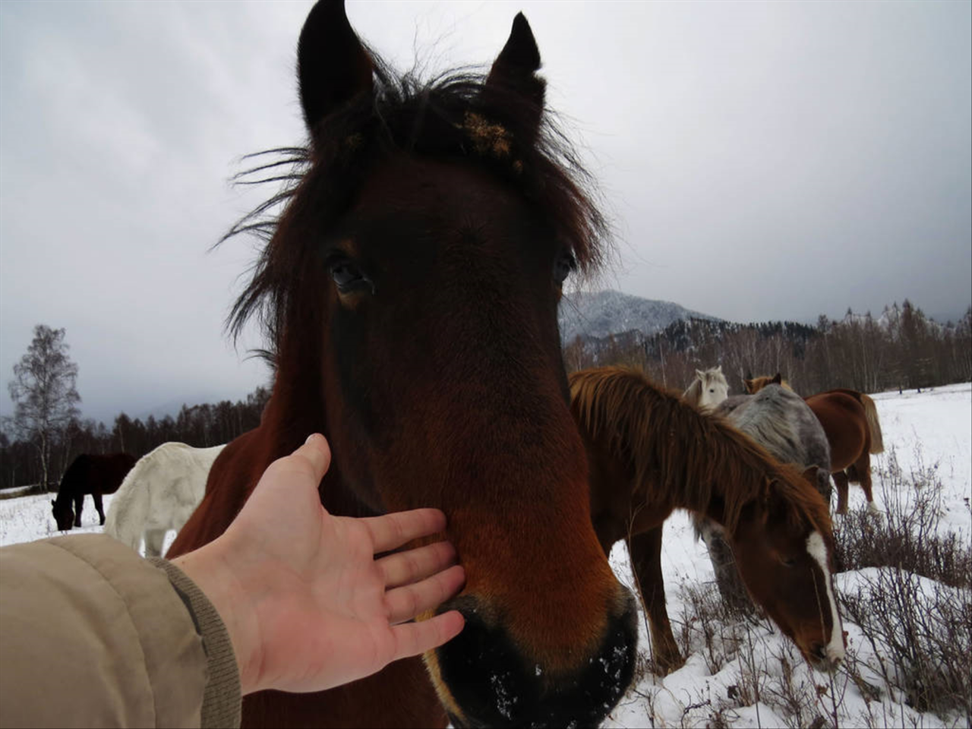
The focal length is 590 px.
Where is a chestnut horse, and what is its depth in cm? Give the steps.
Position in the image: (712, 487)
Opposite edges: (569, 379), (841, 630)
Span in pixels = √((841 − 569)² + (630 − 379)²) = 370 px
Physical span ≈ 130.5 cm
Distance = focal length × physical span / span in pixels = 590 × 130.5 / 370 = 208.1 cm
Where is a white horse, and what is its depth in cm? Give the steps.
Position in the image: (159, 495)
Opposite edges: (120, 541), (216, 445)
Span in pixels = √((216 − 120)² + (541 − 445)²) = 136 px
Physical span ≈ 91.2 cm
Distance = focal length × physical span / span in pixels = 590 × 91.2 / 136 = 395.6 cm
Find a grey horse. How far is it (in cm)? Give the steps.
Position in the image: (784, 445)
Opposite edges: (723, 599), (791, 391)
Span in pixels = √((791 − 723)² + (599 − 391)²) = 219 px
Physical span ≈ 119.8 cm
Distance = focal length × physical span / span in pixels = 590 × 119.8 / 219 = 322.7 cm
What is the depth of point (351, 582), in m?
0.92
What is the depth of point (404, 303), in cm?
95.3
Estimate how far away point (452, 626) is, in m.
0.78
